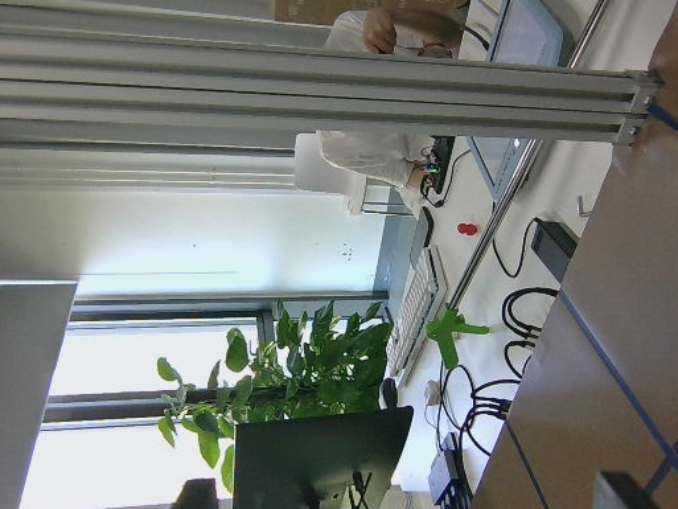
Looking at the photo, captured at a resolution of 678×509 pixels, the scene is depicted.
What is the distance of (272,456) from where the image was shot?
1.078 metres

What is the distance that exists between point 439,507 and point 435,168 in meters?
0.710

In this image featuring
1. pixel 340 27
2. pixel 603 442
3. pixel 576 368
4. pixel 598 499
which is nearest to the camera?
pixel 598 499

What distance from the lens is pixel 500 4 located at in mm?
1054

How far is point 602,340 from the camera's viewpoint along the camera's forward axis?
651 millimetres

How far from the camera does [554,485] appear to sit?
0.745 metres

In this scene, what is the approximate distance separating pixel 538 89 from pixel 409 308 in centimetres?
95.5

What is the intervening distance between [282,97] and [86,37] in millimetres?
151

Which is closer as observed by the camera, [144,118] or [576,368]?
[144,118]

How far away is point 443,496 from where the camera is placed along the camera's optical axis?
1.231 meters

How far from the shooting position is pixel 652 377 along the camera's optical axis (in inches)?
22.63

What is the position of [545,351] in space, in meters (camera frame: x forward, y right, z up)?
(0.765, 0.260, -0.122)

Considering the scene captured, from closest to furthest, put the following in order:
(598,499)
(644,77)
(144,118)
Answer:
(598,499) → (144,118) → (644,77)

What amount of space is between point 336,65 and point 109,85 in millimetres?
178

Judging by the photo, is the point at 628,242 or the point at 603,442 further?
the point at 603,442

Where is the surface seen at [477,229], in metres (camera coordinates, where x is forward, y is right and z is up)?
(1.130, 0.256, 0.046)

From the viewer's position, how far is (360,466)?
1.164 metres

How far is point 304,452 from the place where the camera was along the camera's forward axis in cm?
109.1

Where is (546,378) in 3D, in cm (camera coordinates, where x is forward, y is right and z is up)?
(76.2, 26.0, -15.6)

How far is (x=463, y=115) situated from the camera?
1.776ft

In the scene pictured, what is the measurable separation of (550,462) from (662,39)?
0.499 metres

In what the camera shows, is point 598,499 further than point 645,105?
No

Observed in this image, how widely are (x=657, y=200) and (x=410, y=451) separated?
1104 mm
